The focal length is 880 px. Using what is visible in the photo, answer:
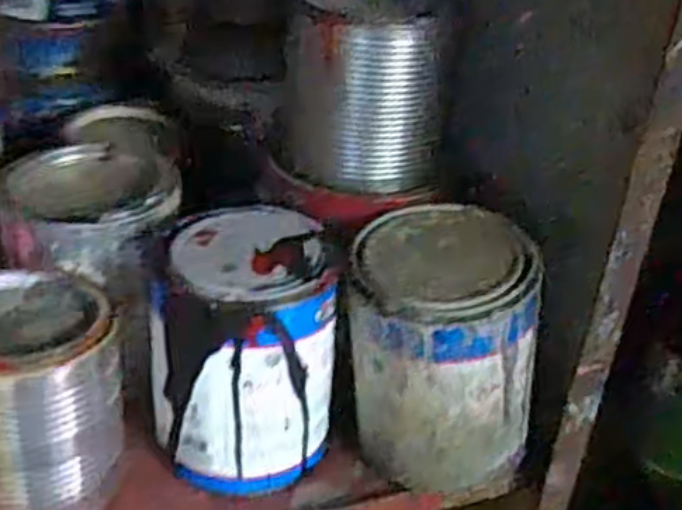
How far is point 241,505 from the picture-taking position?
1.644 ft

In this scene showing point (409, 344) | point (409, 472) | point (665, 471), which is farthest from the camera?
point (665, 471)

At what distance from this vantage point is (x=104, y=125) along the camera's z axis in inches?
26.06

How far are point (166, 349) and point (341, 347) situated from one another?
0.100m

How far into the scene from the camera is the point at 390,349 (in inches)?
18.22

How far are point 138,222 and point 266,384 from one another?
0.425 ft

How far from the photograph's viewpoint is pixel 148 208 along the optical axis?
52.5cm

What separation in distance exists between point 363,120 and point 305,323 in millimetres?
132

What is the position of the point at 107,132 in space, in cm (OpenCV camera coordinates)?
(-17.6, -9.2, 66.3)

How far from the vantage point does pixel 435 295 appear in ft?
1.472

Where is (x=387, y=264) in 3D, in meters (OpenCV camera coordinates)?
(0.025, 0.005, 0.472)

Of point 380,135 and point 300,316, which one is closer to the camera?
point 300,316

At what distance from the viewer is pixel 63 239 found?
502mm

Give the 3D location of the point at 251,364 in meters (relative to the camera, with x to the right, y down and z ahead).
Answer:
(-0.047, 0.057, 0.459)

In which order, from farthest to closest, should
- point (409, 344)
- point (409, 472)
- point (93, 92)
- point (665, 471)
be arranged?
point (665, 471) → point (93, 92) → point (409, 472) → point (409, 344)

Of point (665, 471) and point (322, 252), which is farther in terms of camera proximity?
point (665, 471)

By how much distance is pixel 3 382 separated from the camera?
1.448 ft

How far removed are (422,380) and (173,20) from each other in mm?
444

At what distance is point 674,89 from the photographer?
40.3 centimetres

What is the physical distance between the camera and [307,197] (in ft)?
1.724

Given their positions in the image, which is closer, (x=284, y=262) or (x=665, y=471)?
(x=284, y=262)

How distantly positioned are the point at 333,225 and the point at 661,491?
98.6 cm

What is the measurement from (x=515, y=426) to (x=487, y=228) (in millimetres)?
114
